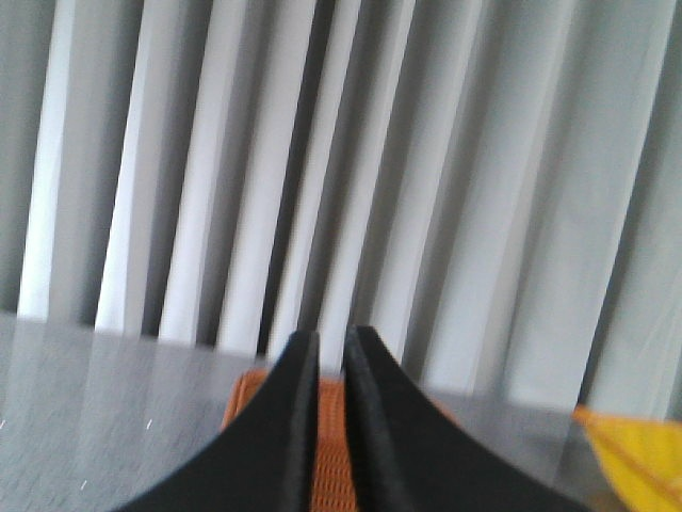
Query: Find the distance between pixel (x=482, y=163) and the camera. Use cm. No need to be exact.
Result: 79 cm.
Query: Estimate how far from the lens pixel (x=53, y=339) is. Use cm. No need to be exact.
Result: 71 cm.
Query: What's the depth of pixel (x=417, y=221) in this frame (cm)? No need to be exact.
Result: 79 cm.
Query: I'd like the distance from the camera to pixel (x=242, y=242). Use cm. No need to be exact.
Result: 79 cm.
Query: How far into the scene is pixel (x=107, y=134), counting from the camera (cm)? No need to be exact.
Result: 77 cm.
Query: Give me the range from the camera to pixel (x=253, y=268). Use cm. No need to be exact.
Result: 79 cm.
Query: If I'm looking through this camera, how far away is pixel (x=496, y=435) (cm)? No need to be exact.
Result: 71 cm.
